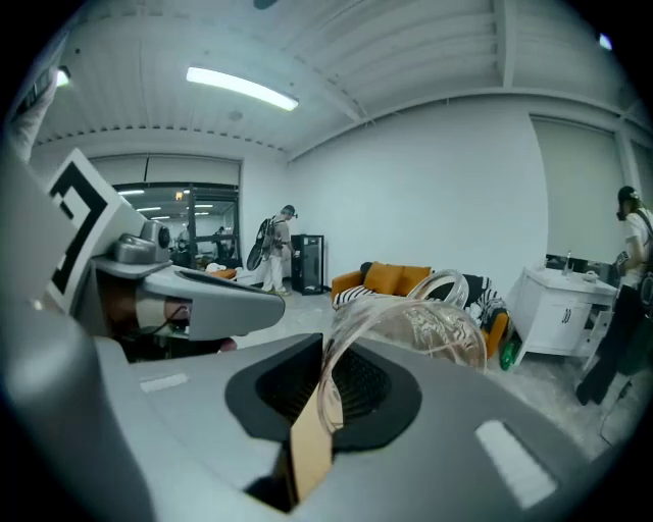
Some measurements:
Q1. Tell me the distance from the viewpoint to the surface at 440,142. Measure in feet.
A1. 4.1ft

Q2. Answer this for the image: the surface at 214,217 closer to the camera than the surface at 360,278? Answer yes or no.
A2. no

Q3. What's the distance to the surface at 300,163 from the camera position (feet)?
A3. 9.5ft

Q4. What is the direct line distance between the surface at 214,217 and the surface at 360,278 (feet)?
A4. 9.5ft

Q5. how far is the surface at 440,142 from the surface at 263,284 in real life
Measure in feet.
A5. 11.1ft

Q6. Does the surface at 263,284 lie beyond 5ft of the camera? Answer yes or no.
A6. yes

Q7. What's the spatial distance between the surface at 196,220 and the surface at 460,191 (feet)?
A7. 13.0ft

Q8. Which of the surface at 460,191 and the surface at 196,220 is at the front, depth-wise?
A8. the surface at 460,191

